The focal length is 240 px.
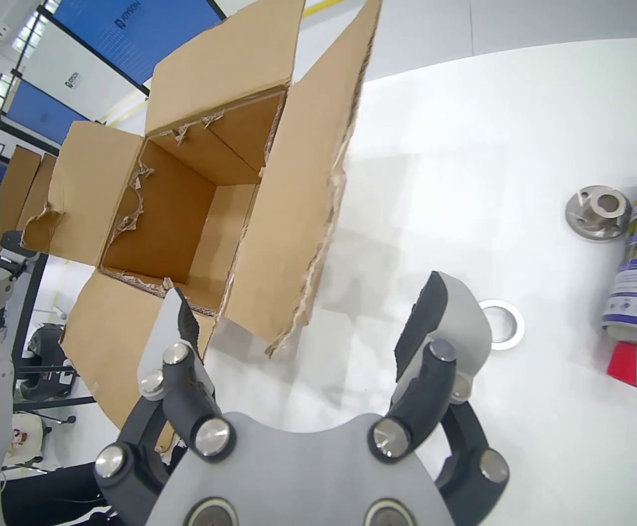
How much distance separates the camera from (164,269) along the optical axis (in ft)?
1.443

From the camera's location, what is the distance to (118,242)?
37.4 centimetres

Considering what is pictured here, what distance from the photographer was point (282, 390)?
1.102 feet

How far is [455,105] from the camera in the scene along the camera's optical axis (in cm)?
30.4

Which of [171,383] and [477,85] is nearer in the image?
[171,383]

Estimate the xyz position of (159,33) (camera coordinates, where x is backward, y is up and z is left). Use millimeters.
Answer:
(-1851, 1993, 1298)

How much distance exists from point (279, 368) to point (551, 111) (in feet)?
1.554

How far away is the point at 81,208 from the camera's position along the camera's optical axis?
358 millimetres

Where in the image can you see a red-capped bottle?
(621,295)

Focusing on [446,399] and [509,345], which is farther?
[509,345]

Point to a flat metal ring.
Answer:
(502, 325)

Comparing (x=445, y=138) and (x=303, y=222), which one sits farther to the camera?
(x=445, y=138)

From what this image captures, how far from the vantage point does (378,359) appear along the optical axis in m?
0.286

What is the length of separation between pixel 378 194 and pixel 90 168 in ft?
1.490

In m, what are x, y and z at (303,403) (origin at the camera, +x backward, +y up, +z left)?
(-0.316, -0.183, 0.010)

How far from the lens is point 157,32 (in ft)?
6.054

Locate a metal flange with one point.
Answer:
[597,212]

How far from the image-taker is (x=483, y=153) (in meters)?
0.276

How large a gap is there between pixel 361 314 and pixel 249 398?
211 millimetres

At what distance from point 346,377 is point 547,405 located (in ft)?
0.652
